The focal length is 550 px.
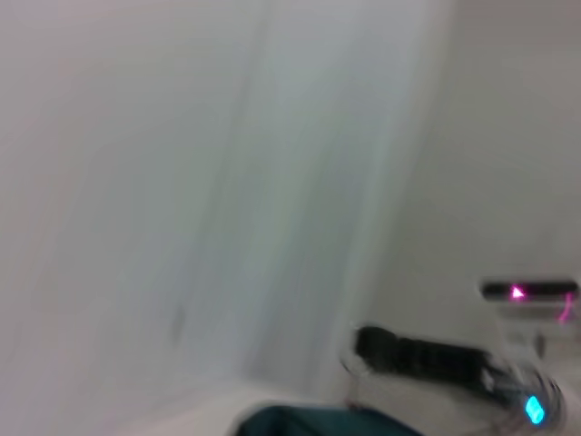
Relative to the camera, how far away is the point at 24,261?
0.42 metres

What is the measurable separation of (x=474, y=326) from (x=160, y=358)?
41.34 inches

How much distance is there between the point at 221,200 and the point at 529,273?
106.9cm

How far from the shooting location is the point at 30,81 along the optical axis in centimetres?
38.5

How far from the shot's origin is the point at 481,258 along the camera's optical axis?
4.771 ft

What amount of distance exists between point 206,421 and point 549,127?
1.16 meters

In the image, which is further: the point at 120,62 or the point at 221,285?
the point at 221,285

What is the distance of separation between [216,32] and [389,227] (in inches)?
39.56

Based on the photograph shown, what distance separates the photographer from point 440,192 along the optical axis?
4.783 feet

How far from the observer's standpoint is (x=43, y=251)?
0.44 meters

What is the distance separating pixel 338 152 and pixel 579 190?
2.607ft

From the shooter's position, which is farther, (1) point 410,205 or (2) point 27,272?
(1) point 410,205

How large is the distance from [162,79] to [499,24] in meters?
1.18

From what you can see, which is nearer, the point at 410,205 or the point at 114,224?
the point at 114,224

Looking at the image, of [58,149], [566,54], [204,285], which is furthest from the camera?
[566,54]

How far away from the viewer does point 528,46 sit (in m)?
1.41

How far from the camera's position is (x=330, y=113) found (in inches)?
34.75

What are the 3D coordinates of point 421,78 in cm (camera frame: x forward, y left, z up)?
(130.4, -32.1, 33.3)

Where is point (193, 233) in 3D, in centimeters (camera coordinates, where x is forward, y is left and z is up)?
(62.6, 10.3, -1.5)

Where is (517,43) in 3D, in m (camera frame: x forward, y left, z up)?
(1.409, -0.588, 0.448)

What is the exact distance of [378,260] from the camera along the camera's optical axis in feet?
4.83

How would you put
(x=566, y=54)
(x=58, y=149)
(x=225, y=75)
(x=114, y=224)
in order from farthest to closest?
(x=566, y=54)
(x=225, y=75)
(x=114, y=224)
(x=58, y=149)

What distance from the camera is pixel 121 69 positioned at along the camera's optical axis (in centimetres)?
45.5
